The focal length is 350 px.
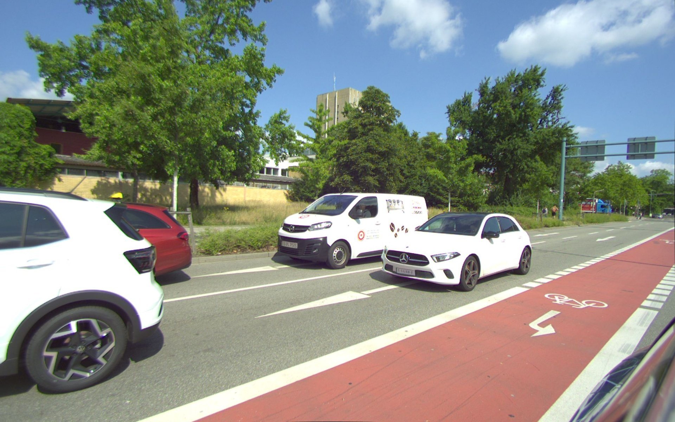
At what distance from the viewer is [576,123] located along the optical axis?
40.2m

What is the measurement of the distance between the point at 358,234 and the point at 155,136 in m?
5.28

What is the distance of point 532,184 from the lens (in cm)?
2787

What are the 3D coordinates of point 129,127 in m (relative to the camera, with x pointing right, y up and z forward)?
(-5.06, 1.91, 8.68)

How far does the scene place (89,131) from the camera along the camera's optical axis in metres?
14.2

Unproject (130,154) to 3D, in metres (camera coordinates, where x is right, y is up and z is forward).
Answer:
(-8.24, 2.04, 14.20)

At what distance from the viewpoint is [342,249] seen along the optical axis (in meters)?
8.48

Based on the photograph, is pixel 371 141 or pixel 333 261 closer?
pixel 333 261

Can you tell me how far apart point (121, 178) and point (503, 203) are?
42.5m

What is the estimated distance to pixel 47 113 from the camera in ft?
128

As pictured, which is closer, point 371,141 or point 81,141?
point 371,141

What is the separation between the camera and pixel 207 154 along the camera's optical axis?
1487cm

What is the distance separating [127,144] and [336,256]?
35.9 ft

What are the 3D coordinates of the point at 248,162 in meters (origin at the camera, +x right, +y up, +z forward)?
(-4.76, 2.42, 19.70)

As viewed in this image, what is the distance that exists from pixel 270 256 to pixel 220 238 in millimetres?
1476

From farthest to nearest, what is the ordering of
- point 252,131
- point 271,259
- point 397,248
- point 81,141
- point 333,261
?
point 81,141 > point 252,131 > point 271,259 > point 333,261 > point 397,248

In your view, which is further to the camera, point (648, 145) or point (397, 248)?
point (648, 145)

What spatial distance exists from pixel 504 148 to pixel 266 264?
40014 mm

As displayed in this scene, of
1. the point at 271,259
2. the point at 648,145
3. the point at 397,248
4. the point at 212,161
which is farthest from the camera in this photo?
the point at 648,145

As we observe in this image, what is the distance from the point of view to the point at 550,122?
4516cm

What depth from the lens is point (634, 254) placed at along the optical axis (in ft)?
40.3

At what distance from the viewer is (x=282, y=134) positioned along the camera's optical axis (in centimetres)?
2209

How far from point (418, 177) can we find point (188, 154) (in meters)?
31.5
